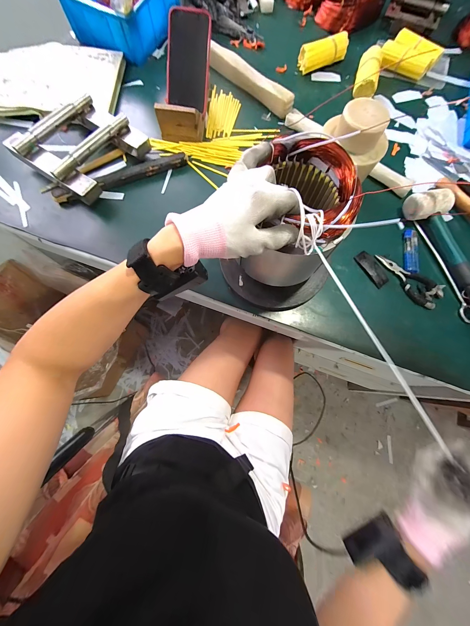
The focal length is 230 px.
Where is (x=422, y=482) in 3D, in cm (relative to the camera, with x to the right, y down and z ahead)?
(25.2, 22.9, 31.2)

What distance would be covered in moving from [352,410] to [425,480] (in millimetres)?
823

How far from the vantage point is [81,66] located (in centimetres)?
51.7

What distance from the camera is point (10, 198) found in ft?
1.46

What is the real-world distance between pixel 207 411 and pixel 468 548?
1248mm

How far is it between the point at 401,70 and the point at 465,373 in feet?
2.22

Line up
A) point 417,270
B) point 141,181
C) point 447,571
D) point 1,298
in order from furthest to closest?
point 447,571 → point 1,298 → point 141,181 → point 417,270

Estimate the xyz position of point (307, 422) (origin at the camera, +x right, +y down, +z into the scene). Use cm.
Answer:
(30.9, 46.8, 98.9)

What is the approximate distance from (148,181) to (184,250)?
34.1 centimetres

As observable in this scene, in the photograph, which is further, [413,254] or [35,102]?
[35,102]

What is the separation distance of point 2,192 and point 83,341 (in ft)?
1.47

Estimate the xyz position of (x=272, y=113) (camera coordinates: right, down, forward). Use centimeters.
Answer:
(8.4, -44.6, 51.7)

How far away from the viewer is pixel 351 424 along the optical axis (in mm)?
1034

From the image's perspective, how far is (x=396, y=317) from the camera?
1.330 ft

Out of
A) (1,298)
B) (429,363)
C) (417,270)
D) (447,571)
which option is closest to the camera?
(429,363)

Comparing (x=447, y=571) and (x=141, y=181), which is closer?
(x=141, y=181)

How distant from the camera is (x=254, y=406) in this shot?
1.865 feet

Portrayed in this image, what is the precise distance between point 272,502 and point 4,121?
3.160ft

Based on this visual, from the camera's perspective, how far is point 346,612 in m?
0.29

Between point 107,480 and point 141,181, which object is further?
point 141,181

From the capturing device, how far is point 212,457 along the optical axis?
1.279 feet

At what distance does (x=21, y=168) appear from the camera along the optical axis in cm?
45.9

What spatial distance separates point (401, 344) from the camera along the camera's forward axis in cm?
39.0
